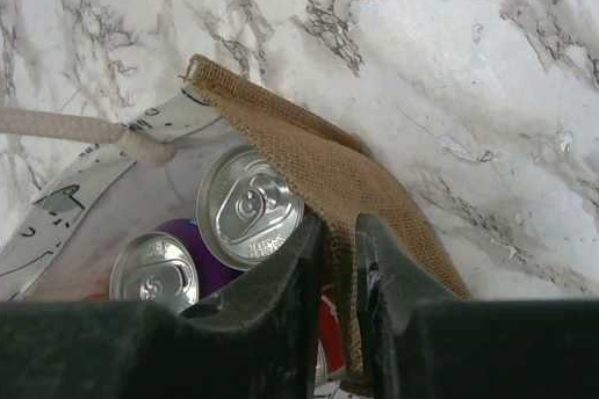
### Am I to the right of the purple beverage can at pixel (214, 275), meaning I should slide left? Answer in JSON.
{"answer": true}

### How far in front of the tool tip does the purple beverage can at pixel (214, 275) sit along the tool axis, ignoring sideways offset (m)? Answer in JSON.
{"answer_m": 0.011}

